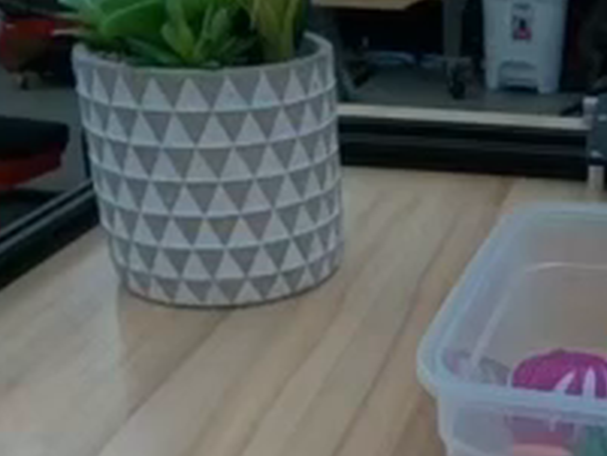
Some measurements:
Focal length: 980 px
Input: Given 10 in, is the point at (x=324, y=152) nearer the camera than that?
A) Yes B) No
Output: B
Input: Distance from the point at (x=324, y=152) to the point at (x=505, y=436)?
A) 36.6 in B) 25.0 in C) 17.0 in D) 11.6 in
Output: D
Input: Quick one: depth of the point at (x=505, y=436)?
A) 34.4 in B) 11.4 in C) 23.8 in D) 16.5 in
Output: B
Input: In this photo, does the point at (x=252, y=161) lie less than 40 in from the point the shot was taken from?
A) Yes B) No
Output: A
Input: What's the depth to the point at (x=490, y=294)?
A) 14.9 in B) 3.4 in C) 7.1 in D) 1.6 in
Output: A
